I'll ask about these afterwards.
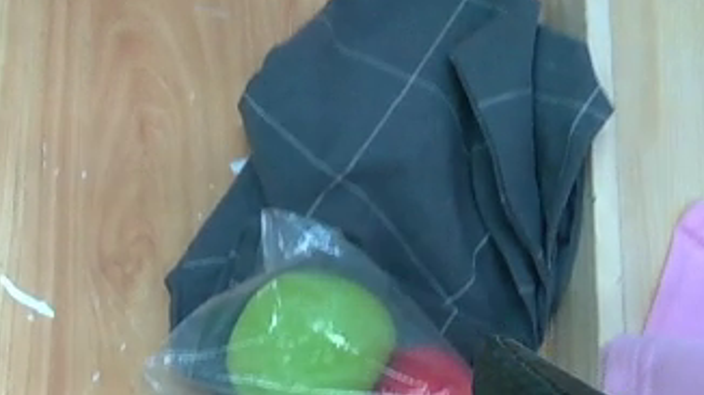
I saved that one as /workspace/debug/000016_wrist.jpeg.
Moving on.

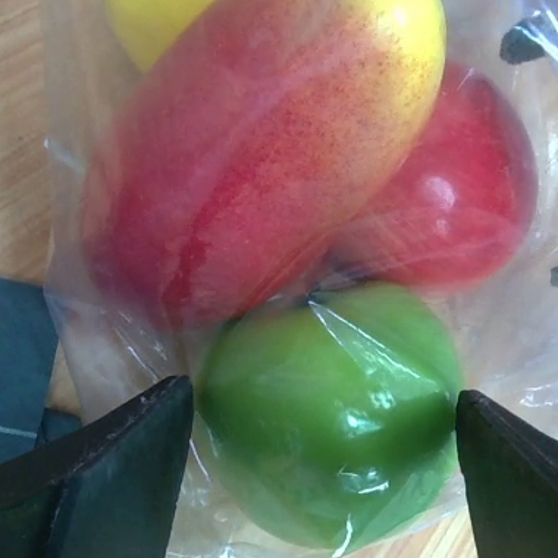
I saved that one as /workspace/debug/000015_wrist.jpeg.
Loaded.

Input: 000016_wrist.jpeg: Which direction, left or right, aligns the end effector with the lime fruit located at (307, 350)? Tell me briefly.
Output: Looks like right.
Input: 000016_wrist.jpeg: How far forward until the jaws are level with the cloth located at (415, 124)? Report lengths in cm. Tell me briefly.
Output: The cloth located at (415, 124): 26.4 centimeters.
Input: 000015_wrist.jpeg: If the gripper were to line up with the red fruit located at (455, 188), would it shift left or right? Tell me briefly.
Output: Right.
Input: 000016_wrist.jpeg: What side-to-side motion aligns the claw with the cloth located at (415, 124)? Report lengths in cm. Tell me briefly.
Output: It comes to 9.2 centimeters to the right.
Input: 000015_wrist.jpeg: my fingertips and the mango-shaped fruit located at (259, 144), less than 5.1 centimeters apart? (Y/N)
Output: N
